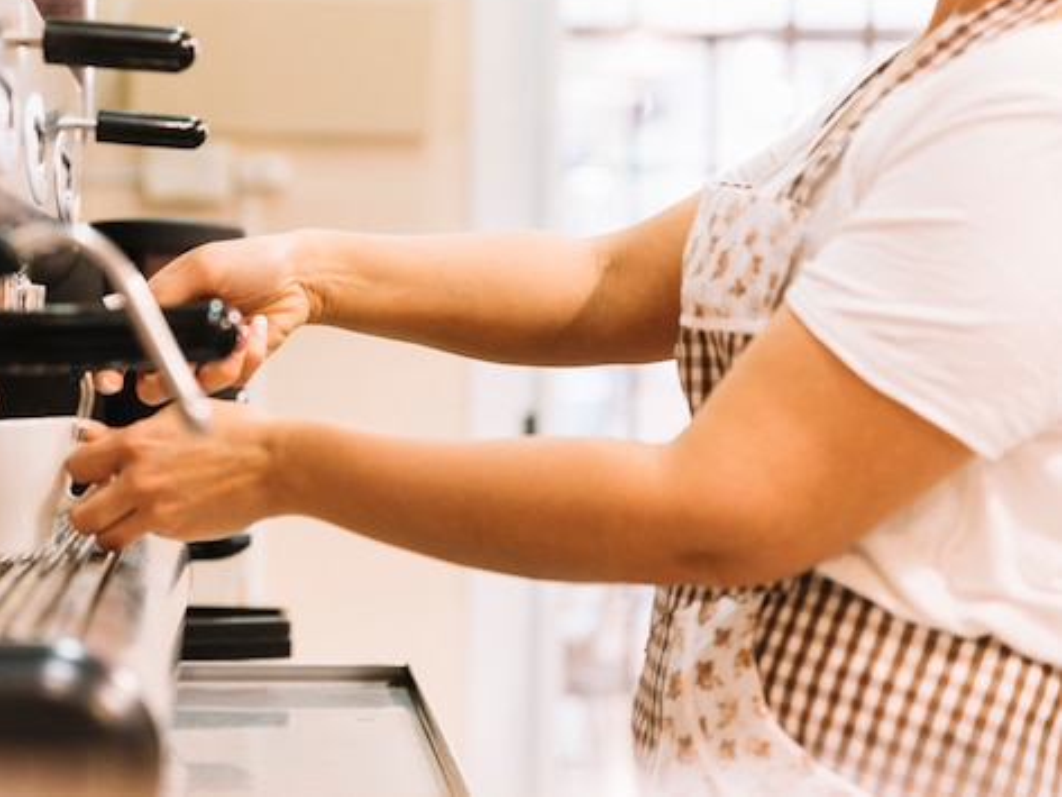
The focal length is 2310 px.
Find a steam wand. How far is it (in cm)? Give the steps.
Position in the image: (133, 304)
Opposite edges: (48, 221), (212, 414)
Size in the image = sqrt((212 - 48)^2 + (414 - 221)^2) = 253 px
True size ≈ 11.6 cm
Depth = focal length * true size / size in the image = 2310 * 11.6 / 253 = 105.9 cm
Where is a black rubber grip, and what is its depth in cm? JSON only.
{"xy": [97, 337], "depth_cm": 110.7}
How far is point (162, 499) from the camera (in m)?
1.186
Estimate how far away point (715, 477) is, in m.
1.140
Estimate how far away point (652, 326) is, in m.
1.597
